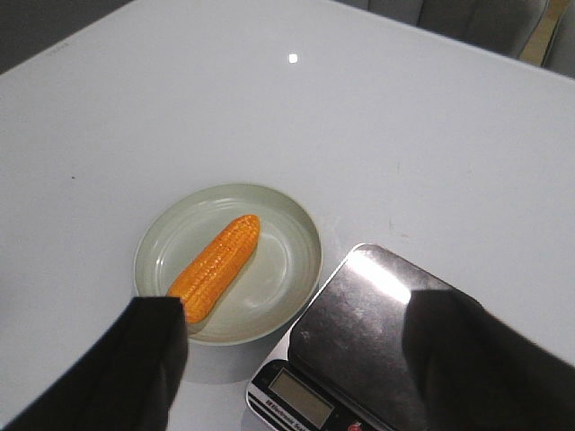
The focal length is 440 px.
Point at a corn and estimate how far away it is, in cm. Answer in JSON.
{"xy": [200, 285], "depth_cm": 41.8}
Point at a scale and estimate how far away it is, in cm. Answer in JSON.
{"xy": [392, 350], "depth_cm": 38.1}
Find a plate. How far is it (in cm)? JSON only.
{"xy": [274, 286], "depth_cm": 45.8}
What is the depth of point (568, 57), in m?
0.822
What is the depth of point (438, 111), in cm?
63.9
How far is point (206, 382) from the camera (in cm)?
40.8
